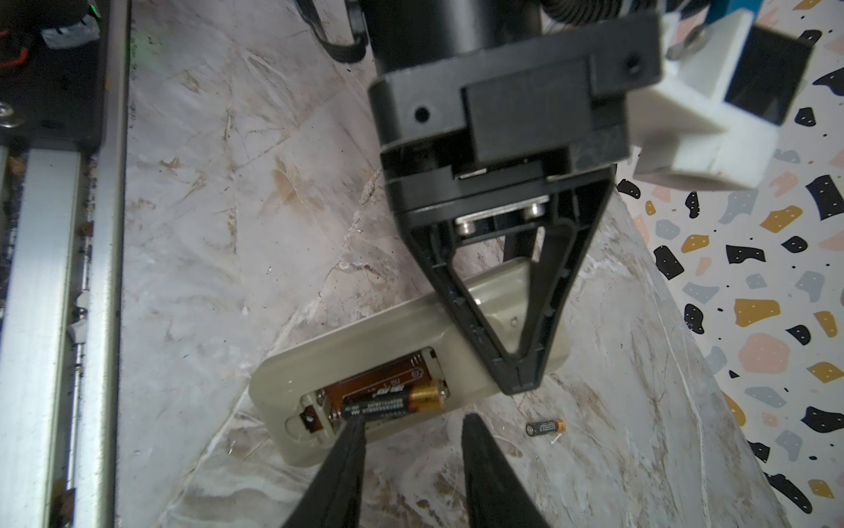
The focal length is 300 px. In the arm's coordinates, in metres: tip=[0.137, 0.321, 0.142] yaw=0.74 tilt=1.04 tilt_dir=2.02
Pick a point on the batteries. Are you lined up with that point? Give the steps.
Batteries: at (392, 401)
Going straight down, the gripper lands at: (377, 432)
Gap right in the image ~ 0.002 m
Gap up in the image ~ 0.010 m
Image right, in the arm's axes = (cos(yaw), sin(yaw)) = (cos(0.74), sin(0.74)) = (0.738, 0.674)
Image up, in the arm's axes = (-sin(yaw), cos(yaw)) = (-0.674, 0.738)
Move = gap right * image right + gap up * image up = 0.002 * (0.738, 0.674) + 0.010 * (-0.674, 0.738) = (-0.005, 0.009) m
Target = tip + move = (0.137, 0.321) + (-0.005, 0.009) = (0.132, 0.330) m
Distance to move = sqrt((-0.005)**2 + 0.009**2) = 0.010 m
Lined up (within 0.02 m)? 0.010 < 0.02, so yes
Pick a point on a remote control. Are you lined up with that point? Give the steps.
Remote control: at (365, 338)
Going straight down, the gripper lands at: (377, 432)
Gap right in the image ~ -0.013 m
Gap up in the image ~ 0.031 m
Image right, in the arm's axes = (cos(yaw), sin(yaw)) = (cos(0.74), sin(0.74)) = (0.738, 0.674)
Image up, in the arm's axes = (-sin(yaw), cos(yaw)) = (-0.674, 0.738)
Move = gap right * image right + gap up * image up = -0.013 * (0.738, 0.674) + 0.031 * (-0.674, 0.738) = (-0.030, 0.014) m
Target = tip + move = (0.137, 0.321) + (-0.030, 0.014) = (0.107, 0.335) m
Distance to move = sqrt((-0.030)**2 + 0.014**2) = 0.033 m
Lined up (within 0.02 m)? 0.033 >= 0.02, so no
